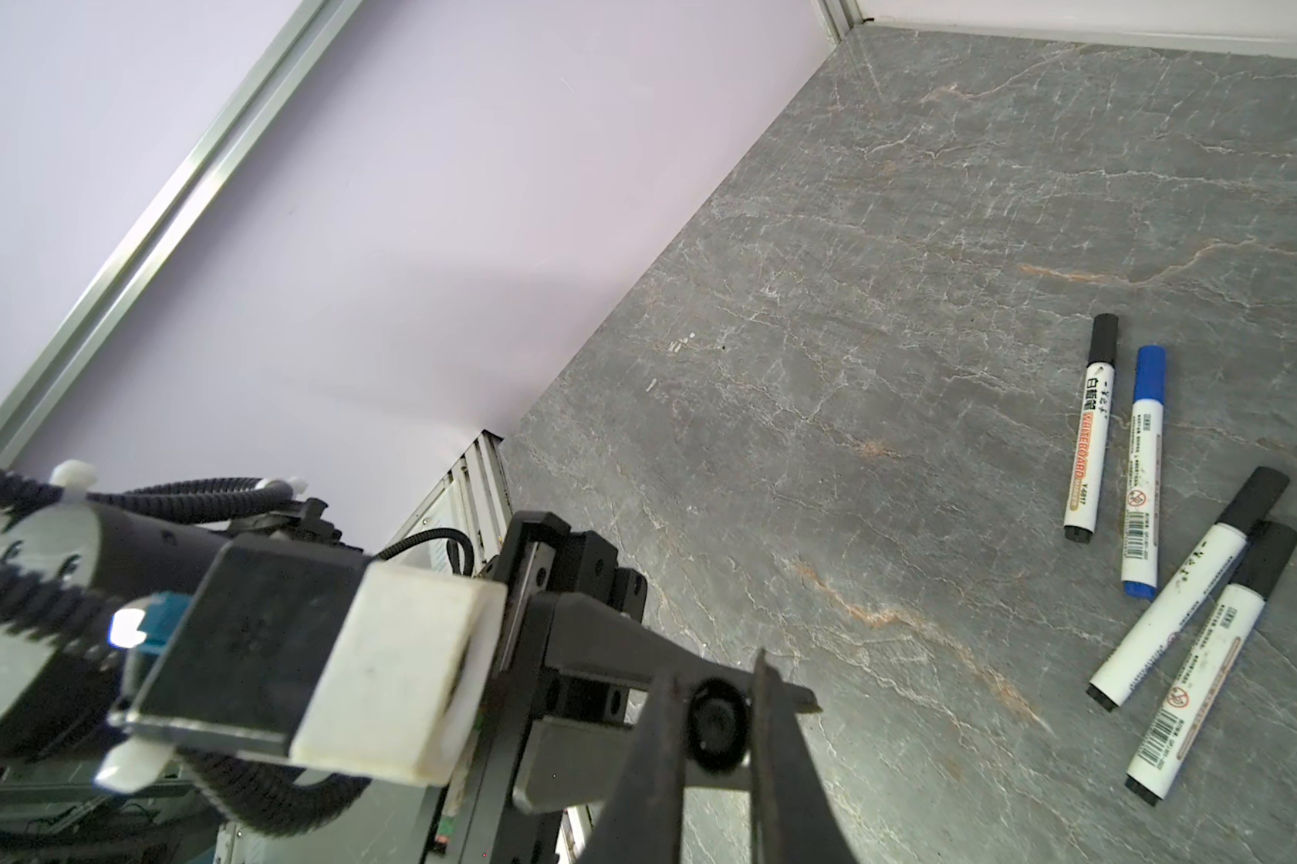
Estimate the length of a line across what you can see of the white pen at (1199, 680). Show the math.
Physical span ≈ 13.7 cm
Edges: (1139, 796), (1281, 524)
Span in pixels = √((1281 − 1139)² + (796 − 524)²) = 307 px
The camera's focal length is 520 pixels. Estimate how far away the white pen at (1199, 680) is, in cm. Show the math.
Depth = focal length × physical span ÷ span in pixels = 520 × 13.7 ÷ 307 = 23.2 cm
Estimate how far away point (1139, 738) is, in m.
0.25
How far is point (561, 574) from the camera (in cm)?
18.6
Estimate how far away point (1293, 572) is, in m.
0.25
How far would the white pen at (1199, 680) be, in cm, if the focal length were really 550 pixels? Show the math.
Depth = focal length × physical span ÷ span in pixels = 550 × 13.7 ÷ 307 = 24.5 cm
